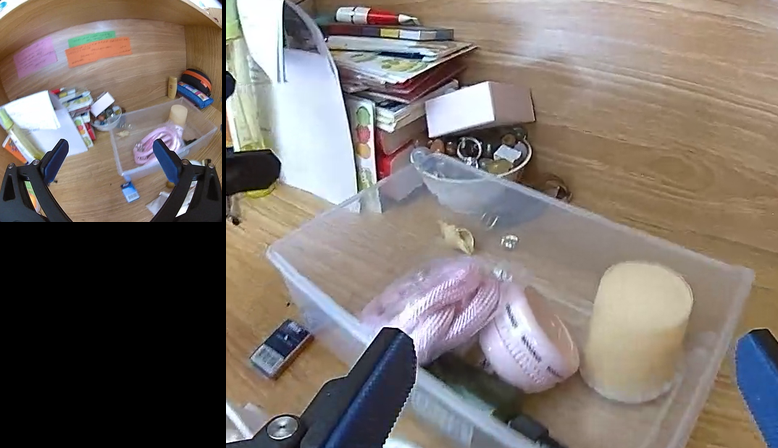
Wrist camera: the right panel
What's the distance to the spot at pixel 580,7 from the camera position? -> Around 34.4 cm.
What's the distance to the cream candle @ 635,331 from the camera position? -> Around 21.8 cm.
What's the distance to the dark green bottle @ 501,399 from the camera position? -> Around 21.8 cm.
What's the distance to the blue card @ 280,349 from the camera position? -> Around 27.8 cm.
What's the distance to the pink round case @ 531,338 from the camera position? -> Around 22.2 cm.
